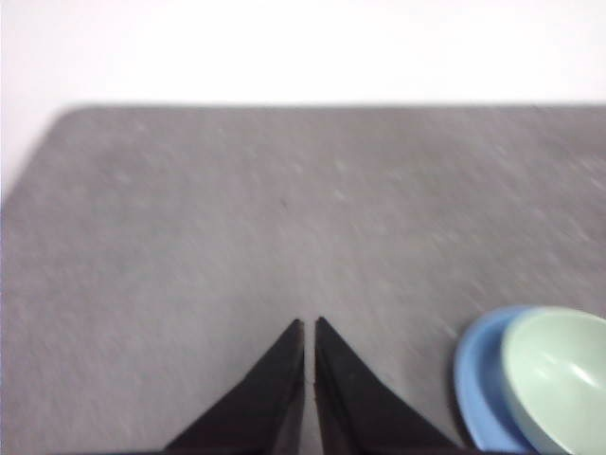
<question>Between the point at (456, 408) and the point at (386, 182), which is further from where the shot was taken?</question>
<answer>The point at (386, 182) is further away.</answer>
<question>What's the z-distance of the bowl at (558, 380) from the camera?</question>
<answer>Roughly 37.3 cm from the viewpoint.</answer>
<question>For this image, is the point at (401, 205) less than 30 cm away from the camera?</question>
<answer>No.</answer>
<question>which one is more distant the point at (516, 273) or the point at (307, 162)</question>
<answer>The point at (307, 162), it's more distant.</answer>
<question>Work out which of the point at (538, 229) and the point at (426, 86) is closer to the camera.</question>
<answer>Going with the point at (538, 229).</answer>
